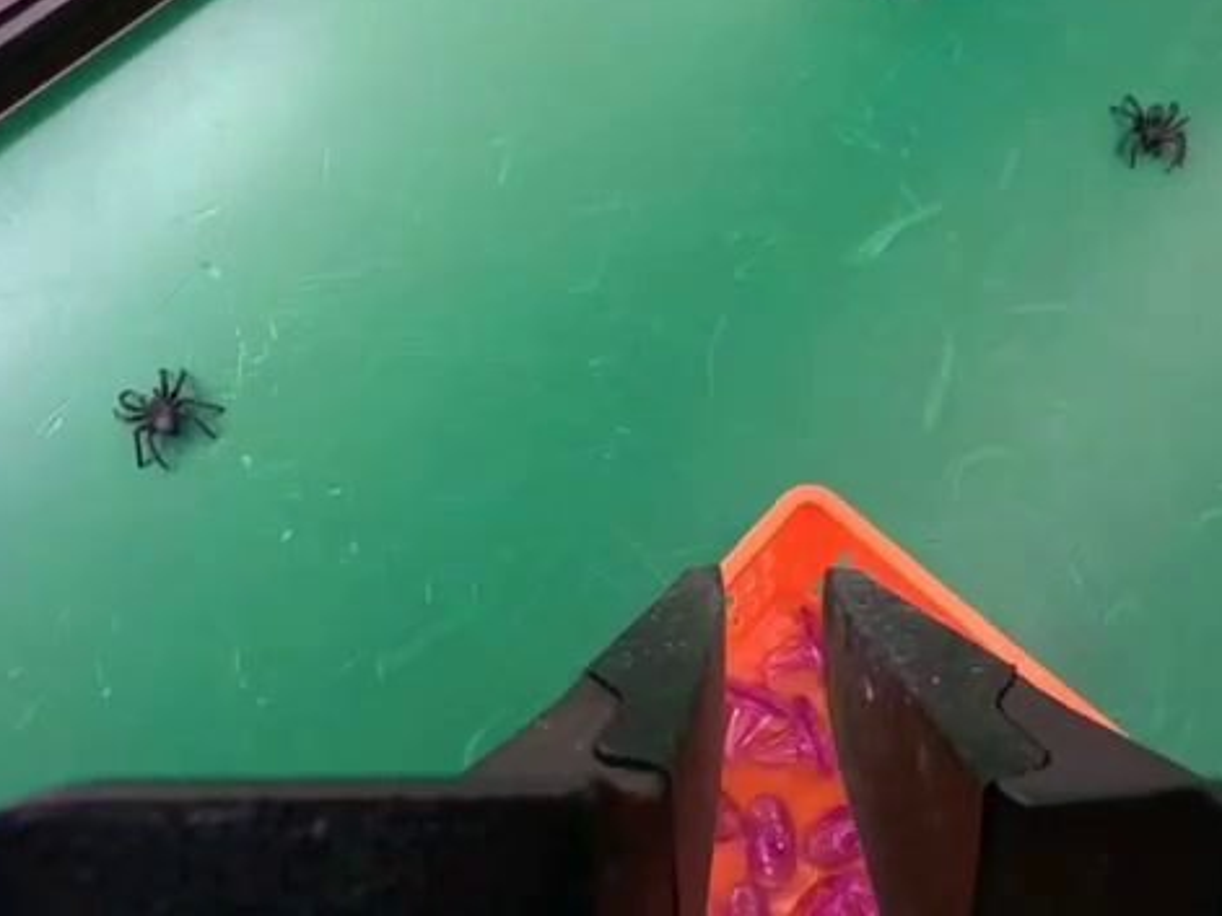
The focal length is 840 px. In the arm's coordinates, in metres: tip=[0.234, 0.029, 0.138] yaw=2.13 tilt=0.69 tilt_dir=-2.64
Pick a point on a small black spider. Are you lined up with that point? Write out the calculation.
Small black spider: at (159, 413)
Where the gripper would land if lowered vertically: (713, 685)
Error right in the image ≈ -0.179 m
Error up in the image ≈ 0.084 m
Image right, in the arm's axes = (cos(yaw), sin(yaw)) = (cos(2.13), sin(2.13)) = (-0.531, 0.848)
Image up, in the arm's axes = (-sin(yaw), cos(yaw)) = (-0.848, -0.531)
Move = error right × image right + error up × image up = -0.179 × (-0.531, 0.848) + 0.084 × (-0.848, -0.531) = (0.024, -0.196) m
Goal = tip + move = (0.234, 0.029) + (0.024, -0.196) = (0.258, -0.167) m
Length of the move = √(0.024² + (-0.196)²) = 0.197 m
Lined up (within 0.02 m)? 0.197 ≥ 0.02, so no
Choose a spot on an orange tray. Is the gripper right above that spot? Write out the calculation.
Orange tray: at (810, 535)
Where the gripper would land if lowered vertically: (713, 685)
Error right in the image ≈ 0.023 m
Error up in the image ≈ 0.034 m
Image right, in the arm's axes = (cos(yaw), sin(yaw)) = (cos(2.13), sin(2.13)) = (-0.531, 0.848)
Image up, in the arm's axes = (-sin(yaw), cos(yaw)) = (-0.848, -0.531)
Move = error right × image right + error up × image up = 0.023 × (-0.531, 0.848) + 0.034 × (-0.848, -0.531) = (-0.041, 0.001) m
Goal = tip + move = (0.234, 0.029) + (-0.041, 0.001) = (0.193, 0.030) m
Length of the move = √((-0.041)² + 0.001²) = 0.041 m
Lined up (within 0.02 m)? 0.041 ≥ 0.02, so no
